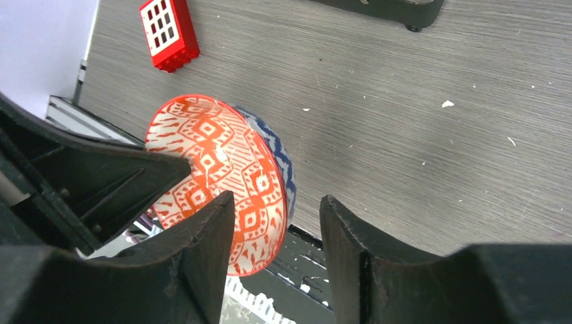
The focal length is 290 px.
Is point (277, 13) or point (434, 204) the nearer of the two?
point (434, 204)

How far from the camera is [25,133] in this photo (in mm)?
142

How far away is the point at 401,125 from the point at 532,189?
12.8 centimetres

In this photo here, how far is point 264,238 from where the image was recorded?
0.648ft

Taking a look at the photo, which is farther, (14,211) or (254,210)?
(254,210)

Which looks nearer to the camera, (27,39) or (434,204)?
(434,204)

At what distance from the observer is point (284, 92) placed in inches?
14.33

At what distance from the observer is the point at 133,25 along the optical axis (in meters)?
0.481

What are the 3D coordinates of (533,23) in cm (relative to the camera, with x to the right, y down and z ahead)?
(22.3, -12.6, 25.7)

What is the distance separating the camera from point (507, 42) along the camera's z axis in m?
0.265

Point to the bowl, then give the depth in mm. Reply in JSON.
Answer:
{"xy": [209, 162], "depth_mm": 224}

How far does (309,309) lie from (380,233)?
30.1cm

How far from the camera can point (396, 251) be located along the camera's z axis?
0.250 feet

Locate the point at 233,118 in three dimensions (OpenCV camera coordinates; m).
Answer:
(-0.032, -0.031, 0.191)

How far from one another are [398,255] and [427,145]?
0.844 ft

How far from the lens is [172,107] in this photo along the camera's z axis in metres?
0.177

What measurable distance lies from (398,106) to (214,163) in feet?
0.665

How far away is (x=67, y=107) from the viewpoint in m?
0.566
